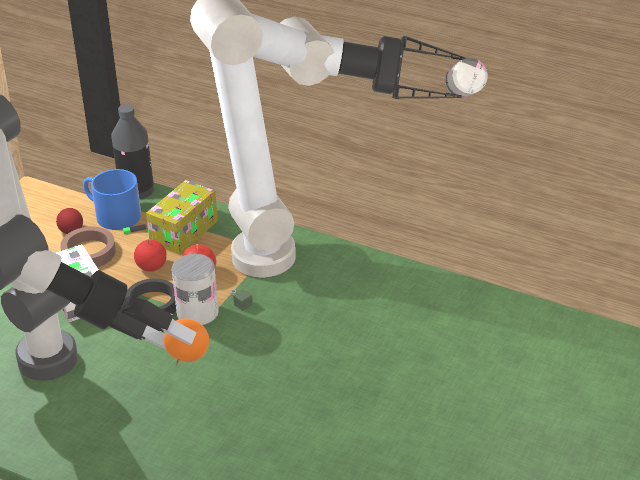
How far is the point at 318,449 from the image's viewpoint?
2.20 metres

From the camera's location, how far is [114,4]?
520.1 centimetres

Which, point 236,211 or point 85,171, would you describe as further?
point 85,171

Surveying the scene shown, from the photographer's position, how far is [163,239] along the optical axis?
2.61 meters

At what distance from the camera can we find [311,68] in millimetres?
2491

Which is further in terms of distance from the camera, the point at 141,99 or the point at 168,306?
the point at 141,99

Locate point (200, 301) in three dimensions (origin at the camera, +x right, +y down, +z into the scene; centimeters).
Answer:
(-20.7, 10.6, 240.8)

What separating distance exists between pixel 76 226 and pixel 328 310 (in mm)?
530

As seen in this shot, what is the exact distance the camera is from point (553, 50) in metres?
4.84

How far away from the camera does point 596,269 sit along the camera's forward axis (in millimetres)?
3873

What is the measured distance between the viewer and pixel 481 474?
2.15 m

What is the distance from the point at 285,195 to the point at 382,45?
1.71 meters

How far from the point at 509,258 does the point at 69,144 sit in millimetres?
1479

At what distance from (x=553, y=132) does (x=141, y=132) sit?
2062 mm

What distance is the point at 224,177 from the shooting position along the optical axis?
4280 mm

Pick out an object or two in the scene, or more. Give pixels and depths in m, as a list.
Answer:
- box [182,216]: 2.582 m
- mug [114,198]: 2.631 m

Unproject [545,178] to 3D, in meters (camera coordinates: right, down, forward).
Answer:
(0.685, -0.187, 4.229)
